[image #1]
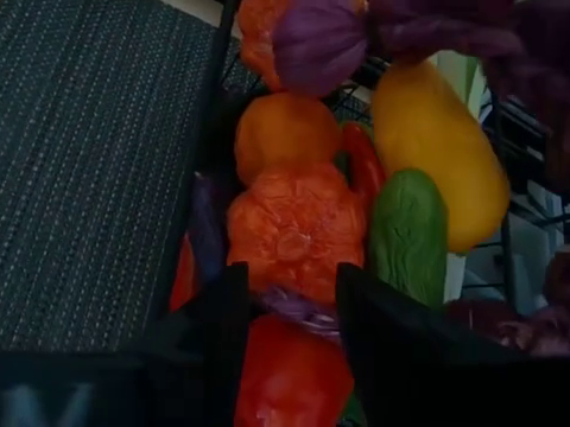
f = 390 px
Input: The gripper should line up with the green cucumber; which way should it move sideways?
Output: Right.
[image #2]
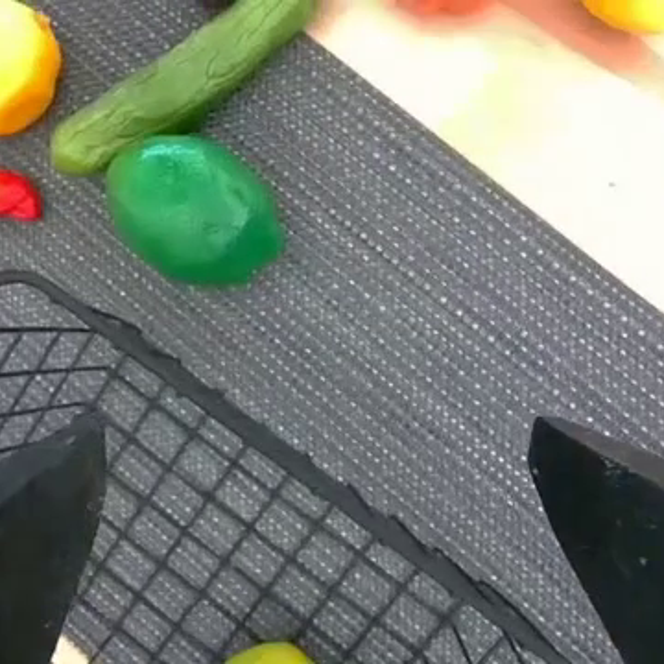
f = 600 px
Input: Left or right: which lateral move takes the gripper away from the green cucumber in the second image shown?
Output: Right.
